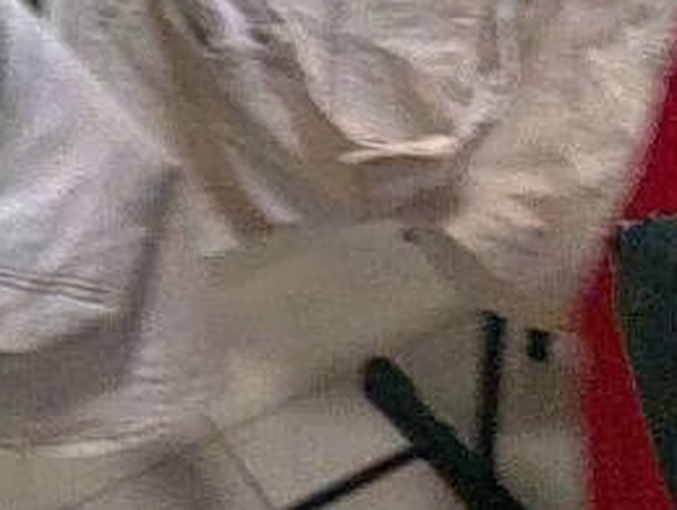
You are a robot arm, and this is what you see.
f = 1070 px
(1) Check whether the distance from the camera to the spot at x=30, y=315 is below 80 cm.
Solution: yes
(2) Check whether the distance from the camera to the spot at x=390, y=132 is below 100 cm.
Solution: yes
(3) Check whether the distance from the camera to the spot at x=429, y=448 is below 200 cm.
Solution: yes
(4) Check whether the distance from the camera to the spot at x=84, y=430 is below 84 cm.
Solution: yes
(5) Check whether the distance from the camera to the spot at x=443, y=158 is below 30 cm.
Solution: no
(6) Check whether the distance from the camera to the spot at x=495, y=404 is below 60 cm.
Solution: no
